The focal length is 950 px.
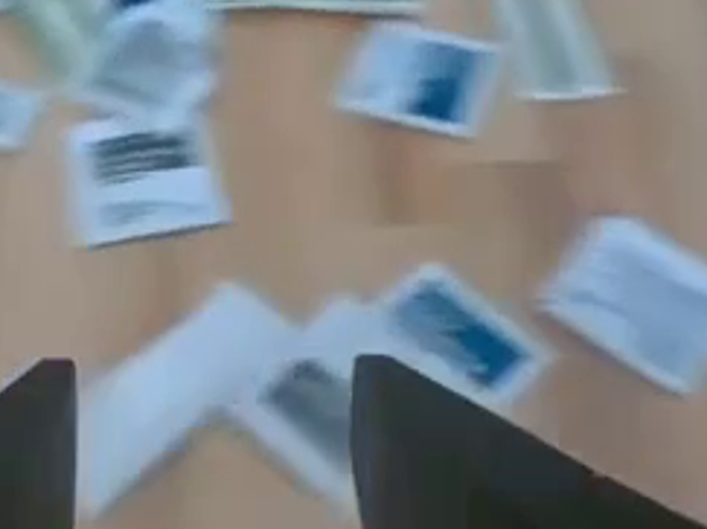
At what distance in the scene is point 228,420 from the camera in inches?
11.39

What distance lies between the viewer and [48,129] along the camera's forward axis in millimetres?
345

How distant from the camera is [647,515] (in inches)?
2.98

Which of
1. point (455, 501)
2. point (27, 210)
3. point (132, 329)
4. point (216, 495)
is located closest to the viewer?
point (455, 501)

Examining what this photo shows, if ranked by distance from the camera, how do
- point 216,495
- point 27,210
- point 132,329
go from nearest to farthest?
point 216,495
point 132,329
point 27,210

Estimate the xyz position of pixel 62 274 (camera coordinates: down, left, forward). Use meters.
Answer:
(0.004, 0.099, 0.311)

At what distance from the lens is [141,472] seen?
0.275 metres

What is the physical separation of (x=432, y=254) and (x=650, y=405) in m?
0.079

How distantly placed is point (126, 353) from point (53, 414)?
22.0cm

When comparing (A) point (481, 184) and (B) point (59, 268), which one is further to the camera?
(A) point (481, 184)

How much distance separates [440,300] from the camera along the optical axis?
1.051 feet

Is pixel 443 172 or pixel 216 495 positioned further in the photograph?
pixel 443 172

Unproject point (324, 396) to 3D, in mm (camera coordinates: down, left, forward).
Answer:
(40, 10, 296)

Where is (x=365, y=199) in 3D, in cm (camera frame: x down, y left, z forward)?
(-2.3, -0.3, 34.0)

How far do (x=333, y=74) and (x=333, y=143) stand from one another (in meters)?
0.035

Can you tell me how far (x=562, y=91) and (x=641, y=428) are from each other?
13.3 centimetres

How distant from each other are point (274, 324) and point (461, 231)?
73 millimetres

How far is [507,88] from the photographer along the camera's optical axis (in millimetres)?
373

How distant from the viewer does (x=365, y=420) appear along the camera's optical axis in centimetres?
10.4

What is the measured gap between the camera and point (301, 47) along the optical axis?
0.377 metres

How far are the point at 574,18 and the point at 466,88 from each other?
58 millimetres

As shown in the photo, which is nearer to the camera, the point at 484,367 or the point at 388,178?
the point at 484,367

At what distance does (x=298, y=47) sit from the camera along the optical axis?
37.7 cm
